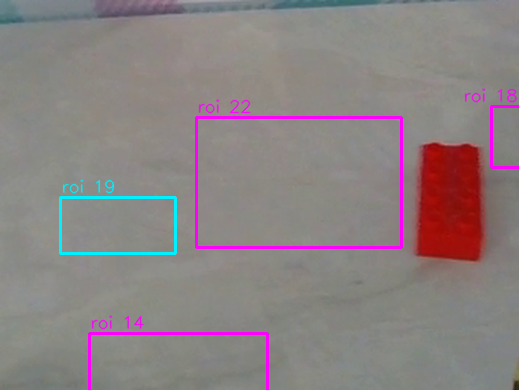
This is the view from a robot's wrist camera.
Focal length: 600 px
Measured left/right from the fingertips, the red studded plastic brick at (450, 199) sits twelve centimetres right.
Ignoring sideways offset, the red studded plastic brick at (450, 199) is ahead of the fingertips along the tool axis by twenty centimetres.
